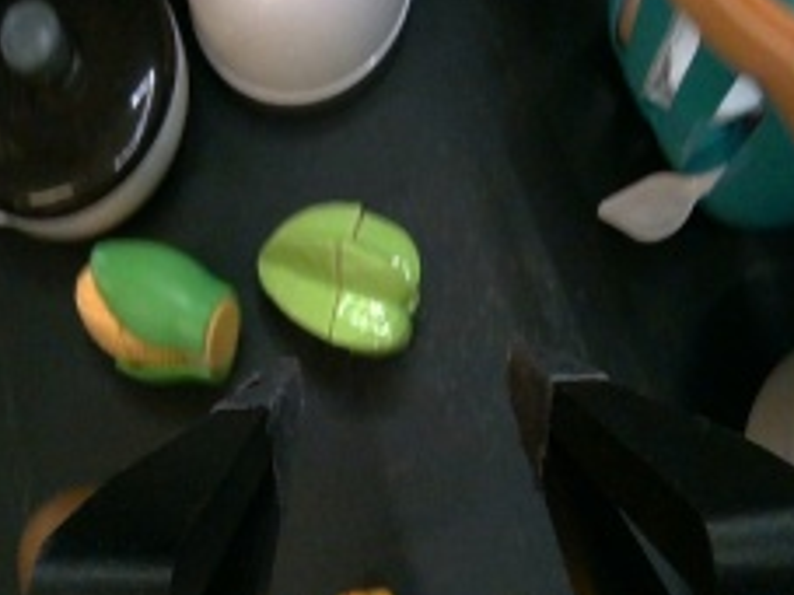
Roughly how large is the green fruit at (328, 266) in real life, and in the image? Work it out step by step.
Physical size ~ 7.0 cm
Endpoints: (270, 237), (414, 309)
Apparent size = sqrt((414 - 270)**2 + (309 - 237)**2) = 161 px
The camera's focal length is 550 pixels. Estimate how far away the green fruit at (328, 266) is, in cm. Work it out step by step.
Depth = focal length * physical size / apparent size = 550 * 7.0 / 161 = 23.9 cm
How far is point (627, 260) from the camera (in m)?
0.266
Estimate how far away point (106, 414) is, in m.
0.261
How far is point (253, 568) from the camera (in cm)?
11.1
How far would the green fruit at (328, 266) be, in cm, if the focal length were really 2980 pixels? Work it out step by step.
Depth = focal length * physical size / apparent size = 2980 * 7.0 / 161 = 129.6 cm
